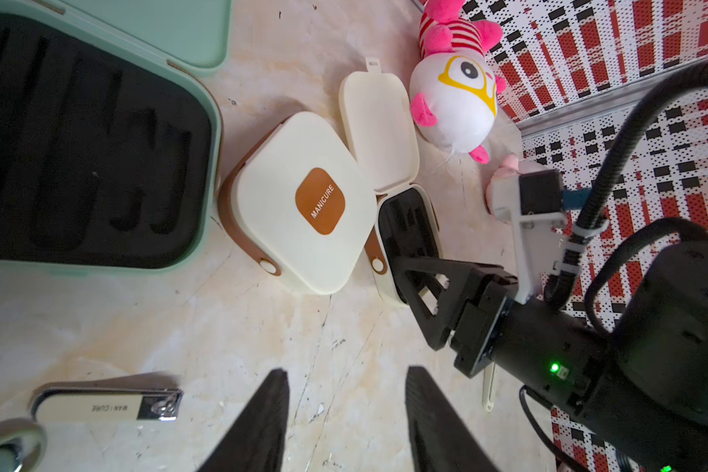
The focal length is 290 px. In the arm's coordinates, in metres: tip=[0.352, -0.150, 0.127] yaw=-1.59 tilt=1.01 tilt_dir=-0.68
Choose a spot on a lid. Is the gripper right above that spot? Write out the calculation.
Lid: pixel (380, 133)
Where the gripper would land: (214, 348)
Error right in the image ≈ 0.145 m
Error up in the image ≈ 0.184 m
Image right, in the arm's axes = (cos(yaw), sin(yaw)) = (cos(-1.59), sin(-1.59)) = (-0.019, -1.000)
Image up, in the arm's axes = (-sin(yaw), cos(yaw)) = (1.000, -0.019)
Move = error right × image right + error up × image up = 0.145 × (-0.019, -1.000) + 0.184 × (1.000, -0.019) = (0.181, -0.148) m
New position = tip + move = (0.352, -0.150) + (0.181, -0.148) = (0.533, -0.298) m
Distance to move = √(0.181² + (-0.148)²) = 0.234 m
Lined up (within 0.02 m)? 0.234 ≥ 0.02, so no
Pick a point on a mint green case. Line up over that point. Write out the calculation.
Mint green case: pixel (152, 12)
Where the gripper would land: (214, 348)
Error right in the image ≈ -0.059 m
Error up in the image ≈ 0.172 m
Image right, in the arm's axes = (cos(yaw), sin(yaw)) = (cos(-1.59), sin(-1.59)) = (-0.019, -1.000)
Image up, in the arm's axes = (-sin(yaw), cos(yaw)) = (1.000, -0.019)
Move = error right × image right + error up × image up = -0.059 × (-0.019, -1.000) + 0.172 × (1.000, -0.019) = (0.173, 0.056) m
New position = tip + move = (0.352, -0.150) + (0.173, 0.056) = (0.525, -0.094) m
Distance to move = √(0.173² + 0.056²) = 0.182 m
Lined up before the move (within 0.02 m)? 0.182 ≥ 0.02, so no
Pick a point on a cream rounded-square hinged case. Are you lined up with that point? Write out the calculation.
Cream rounded-square hinged case: pixel (296, 202)
Where the gripper would land: (214, 348)
Error right in the image ≈ 0.031 m
Error up in the image ≈ 0.084 m
Image right, in the arm's axes = (cos(yaw), sin(yaw)) = (cos(-1.59), sin(-1.59)) = (-0.019, -1.000)
Image up, in the arm's axes = (-sin(yaw), cos(yaw)) = (1.000, -0.019)
Move = error right × image right + error up × image up = 0.031 × (-0.019, -1.000) + 0.084 × (1.000, -0.019) = (0.083, -0.033) m
New position = tip + move = (0.352, -0.150) + (0.083, -0.033) = (0.435, -0.183) m
Distance to move = √(0.083² + (-0.033)²) = 0.089 m
Lined up (within 0.02 m)? 0.089 ≥ 0.02, so no
